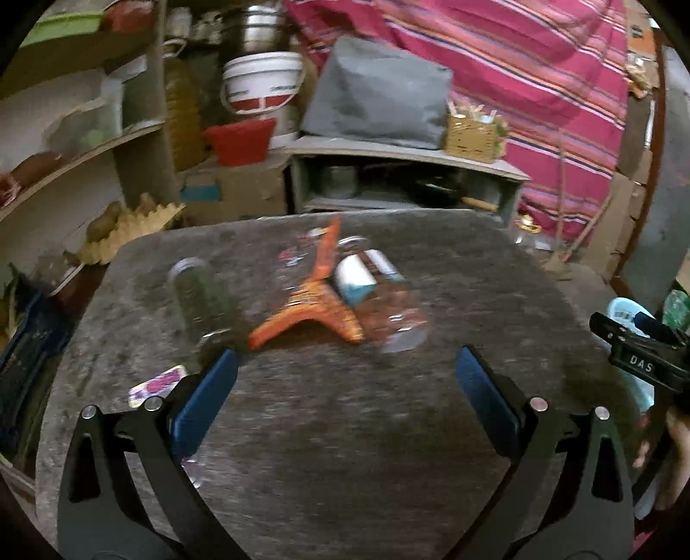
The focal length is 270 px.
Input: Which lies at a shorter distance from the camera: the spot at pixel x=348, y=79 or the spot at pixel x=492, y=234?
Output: the spot at pixel x=492, y=234
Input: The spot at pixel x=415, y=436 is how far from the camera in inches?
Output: 6.9 inches
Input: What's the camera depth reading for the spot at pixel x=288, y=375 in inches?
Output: 8.7 inches
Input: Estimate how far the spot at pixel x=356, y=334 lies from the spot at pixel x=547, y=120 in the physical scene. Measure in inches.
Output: 54.8 inches
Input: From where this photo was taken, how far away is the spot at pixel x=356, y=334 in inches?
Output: 9.6 inches
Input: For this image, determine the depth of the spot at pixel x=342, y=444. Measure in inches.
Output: 6.8 inches
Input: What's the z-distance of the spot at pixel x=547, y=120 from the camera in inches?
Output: 33.1 inches
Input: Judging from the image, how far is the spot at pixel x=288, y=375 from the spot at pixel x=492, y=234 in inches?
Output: 15.8 inches
